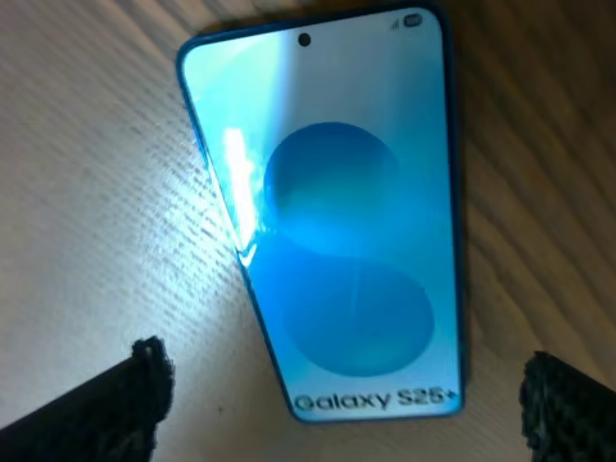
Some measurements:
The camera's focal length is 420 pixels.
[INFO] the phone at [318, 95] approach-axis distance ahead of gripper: 0.051 m
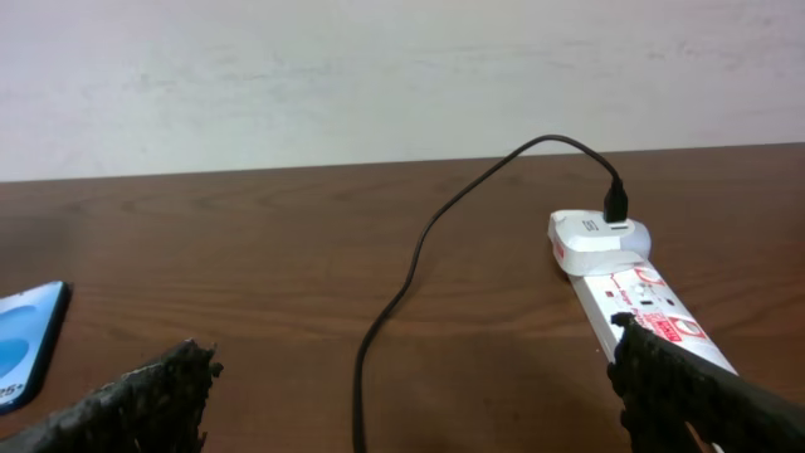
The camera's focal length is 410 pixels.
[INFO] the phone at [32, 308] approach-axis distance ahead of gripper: 0.235 m
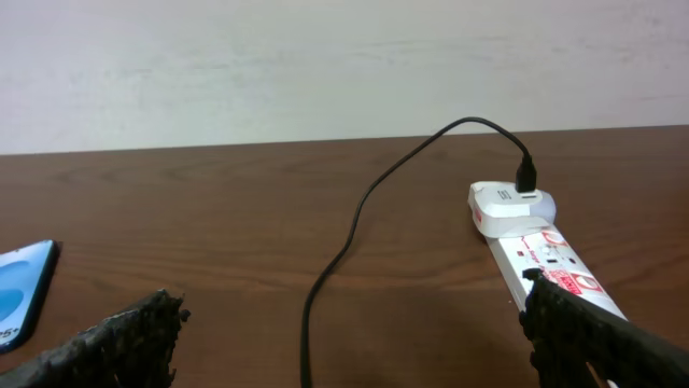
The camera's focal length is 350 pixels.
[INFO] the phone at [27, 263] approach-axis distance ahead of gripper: 0.236 m
